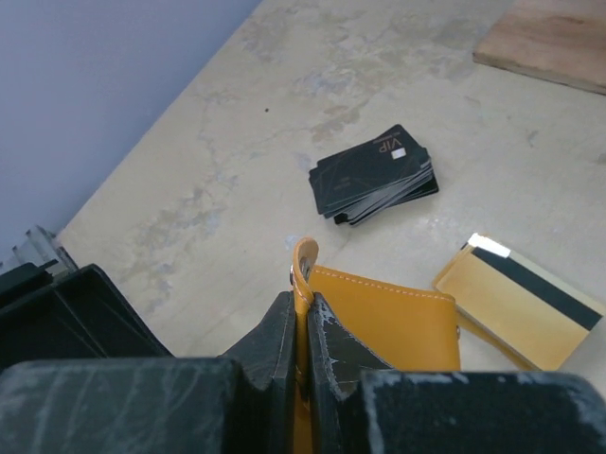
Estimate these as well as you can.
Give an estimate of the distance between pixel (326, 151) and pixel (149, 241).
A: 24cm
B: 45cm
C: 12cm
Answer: A: 24cm
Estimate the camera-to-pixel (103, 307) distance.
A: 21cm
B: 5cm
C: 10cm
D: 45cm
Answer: A: 21cm
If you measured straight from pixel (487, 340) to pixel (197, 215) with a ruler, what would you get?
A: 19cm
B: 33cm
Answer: B: 33cm
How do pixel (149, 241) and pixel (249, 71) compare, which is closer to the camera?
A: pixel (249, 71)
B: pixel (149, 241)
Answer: B: pixel (149, 241)
